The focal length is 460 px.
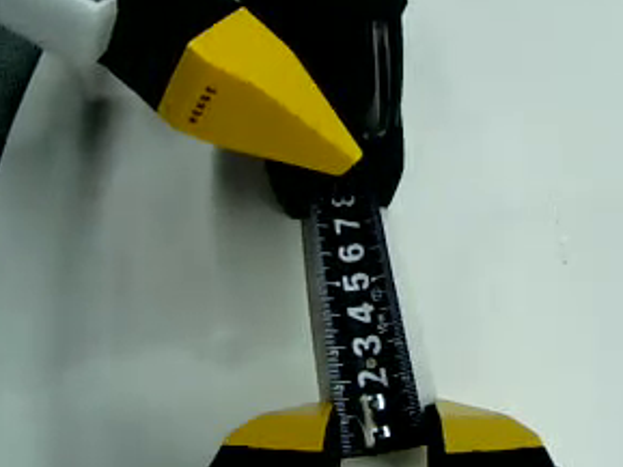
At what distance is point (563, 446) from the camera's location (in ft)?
0.371

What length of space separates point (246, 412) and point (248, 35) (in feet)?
0.347

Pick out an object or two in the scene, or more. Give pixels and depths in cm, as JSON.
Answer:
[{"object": "case", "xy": [348, 18], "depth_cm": 10.4}, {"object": "numbered blade", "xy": [356, 295], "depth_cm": 12.7}]

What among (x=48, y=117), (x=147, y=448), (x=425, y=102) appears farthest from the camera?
(x=48, y=117)

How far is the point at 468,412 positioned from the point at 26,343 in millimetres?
155

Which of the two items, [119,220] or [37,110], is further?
[37,110]

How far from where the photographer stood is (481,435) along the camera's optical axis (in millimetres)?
85

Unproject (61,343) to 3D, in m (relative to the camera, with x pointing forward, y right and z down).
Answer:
(0.148, -0.093, 0.042)

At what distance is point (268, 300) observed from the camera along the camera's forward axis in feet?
0.482

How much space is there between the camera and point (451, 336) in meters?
0.134

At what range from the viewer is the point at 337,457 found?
3.84 inches

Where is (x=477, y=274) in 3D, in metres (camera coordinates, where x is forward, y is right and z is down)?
(0.142, 0.054, 0.014)

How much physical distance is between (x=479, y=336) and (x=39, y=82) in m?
0.250

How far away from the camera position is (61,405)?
13.7cm

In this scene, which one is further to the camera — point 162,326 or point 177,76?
point 162,326

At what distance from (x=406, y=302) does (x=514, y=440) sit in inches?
2.56

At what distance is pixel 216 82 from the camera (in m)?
0.096

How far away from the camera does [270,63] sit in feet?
0.328
